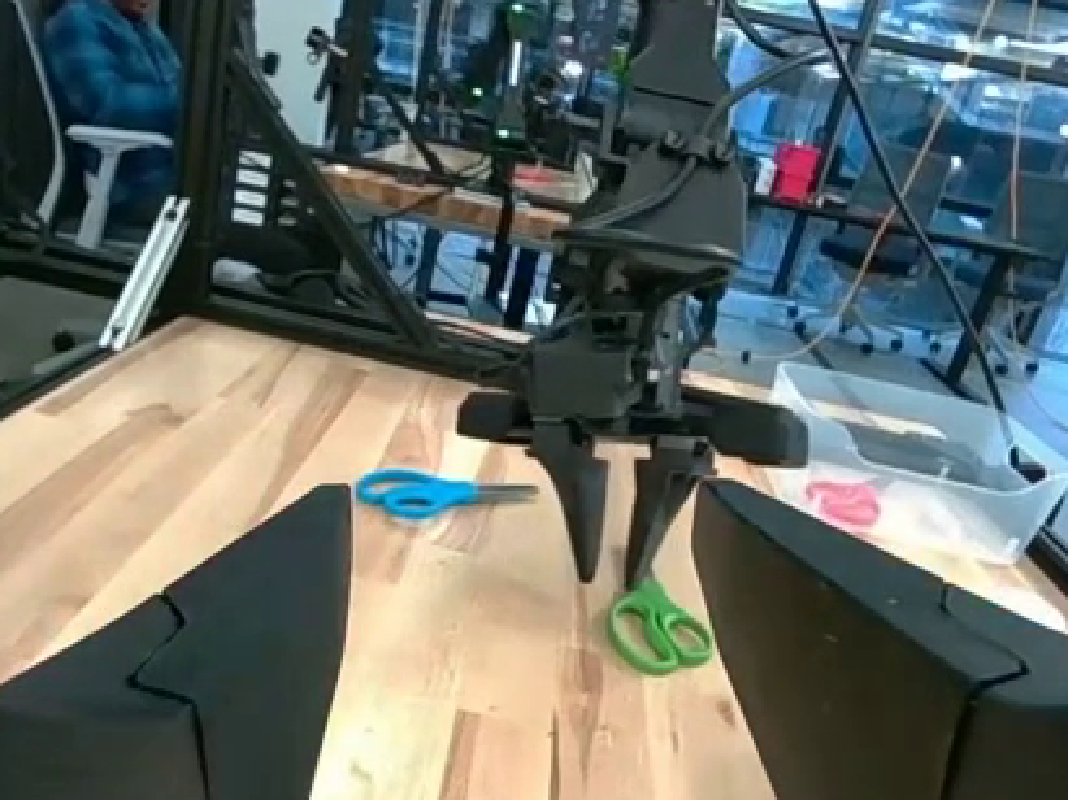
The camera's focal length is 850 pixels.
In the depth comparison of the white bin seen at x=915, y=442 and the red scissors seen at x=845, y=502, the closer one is the red scissors.
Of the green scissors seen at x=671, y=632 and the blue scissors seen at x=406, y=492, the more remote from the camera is the blue scissors.
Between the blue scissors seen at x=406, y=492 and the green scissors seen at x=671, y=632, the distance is 18.1 cm.
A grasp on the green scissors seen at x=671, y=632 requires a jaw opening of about 5.2 cm.
